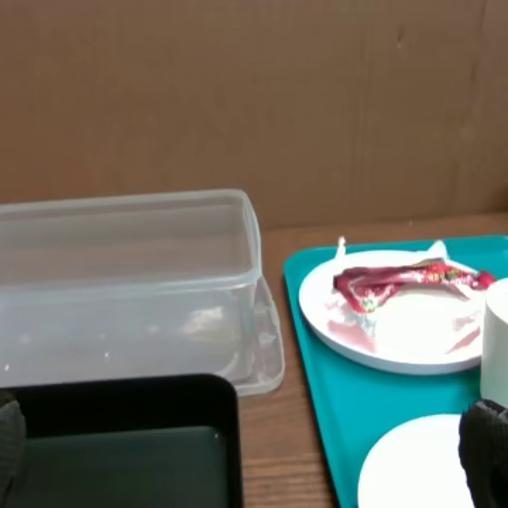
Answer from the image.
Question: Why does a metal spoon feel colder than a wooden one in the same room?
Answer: Metal conducts heat away from your hand faster than wood does.

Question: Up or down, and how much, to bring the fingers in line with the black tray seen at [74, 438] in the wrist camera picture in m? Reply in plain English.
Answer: 0.184 m down.

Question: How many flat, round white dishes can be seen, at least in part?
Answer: Two

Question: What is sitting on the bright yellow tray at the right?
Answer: The tray is teal, holding white dishes

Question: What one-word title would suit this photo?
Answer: Tableware

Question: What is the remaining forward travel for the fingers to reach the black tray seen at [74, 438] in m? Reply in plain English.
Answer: 0.160 m ahead.

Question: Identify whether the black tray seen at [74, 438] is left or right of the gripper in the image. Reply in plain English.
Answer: Going by the photo, left.

